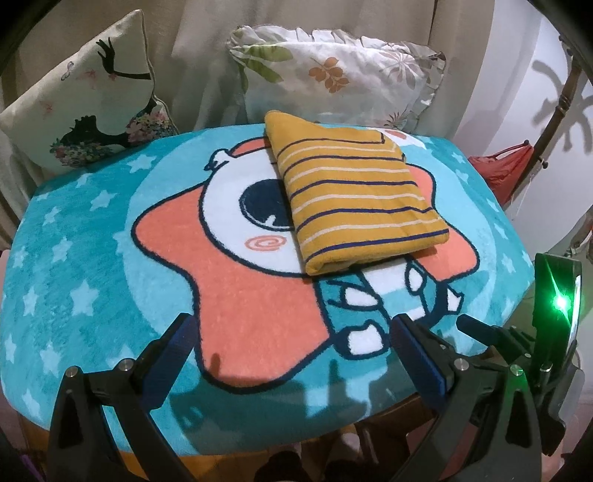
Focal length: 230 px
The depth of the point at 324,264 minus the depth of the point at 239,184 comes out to -3.4 in.
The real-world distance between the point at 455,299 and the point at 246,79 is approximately 19.8 in.
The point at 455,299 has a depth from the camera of 10.1 in.
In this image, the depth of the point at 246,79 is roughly 13.1 in.
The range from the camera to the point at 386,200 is 10.8 in.
